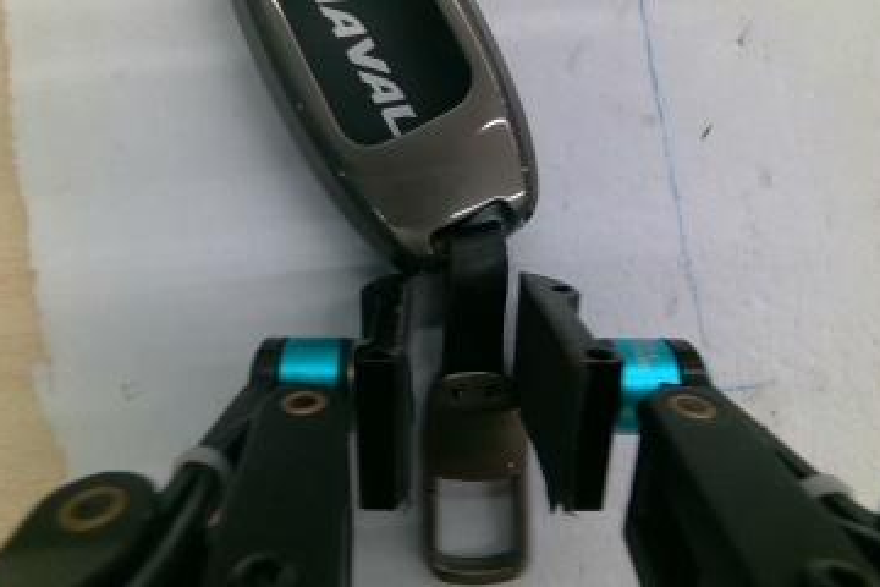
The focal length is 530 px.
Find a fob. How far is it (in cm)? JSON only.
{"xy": [385, 74], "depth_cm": 9.7}
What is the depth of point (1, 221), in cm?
11.4
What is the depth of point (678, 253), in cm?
11.2
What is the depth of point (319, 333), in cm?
11.2
